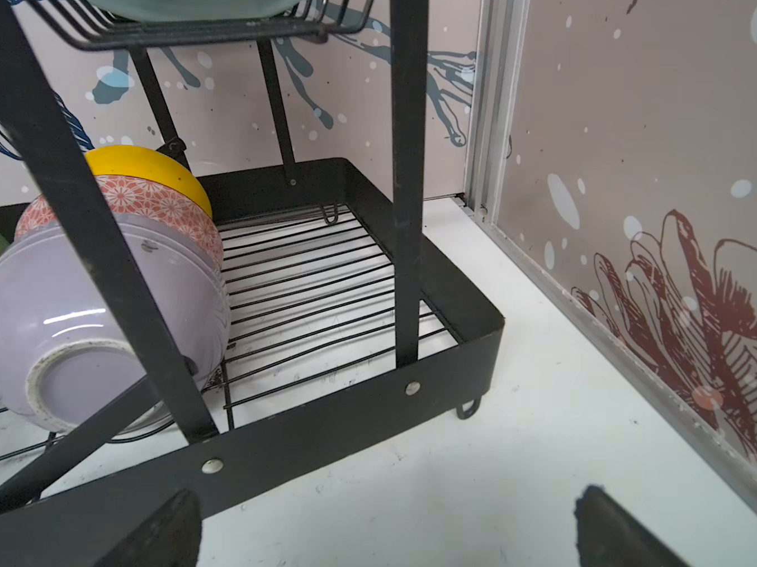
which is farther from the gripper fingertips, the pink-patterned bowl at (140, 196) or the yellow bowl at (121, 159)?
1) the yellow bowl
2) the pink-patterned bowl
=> 1) the yellow bowl
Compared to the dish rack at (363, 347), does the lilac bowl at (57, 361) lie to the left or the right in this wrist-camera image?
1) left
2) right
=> 1) left
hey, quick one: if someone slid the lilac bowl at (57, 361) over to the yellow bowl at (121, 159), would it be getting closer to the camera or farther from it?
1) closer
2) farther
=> 2) farther
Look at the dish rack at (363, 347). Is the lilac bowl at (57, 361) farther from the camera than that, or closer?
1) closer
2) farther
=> 1) closer
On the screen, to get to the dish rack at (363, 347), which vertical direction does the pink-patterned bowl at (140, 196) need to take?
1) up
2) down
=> 2) down
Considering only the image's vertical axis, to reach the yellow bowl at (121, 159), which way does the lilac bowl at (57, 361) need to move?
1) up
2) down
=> 1) up
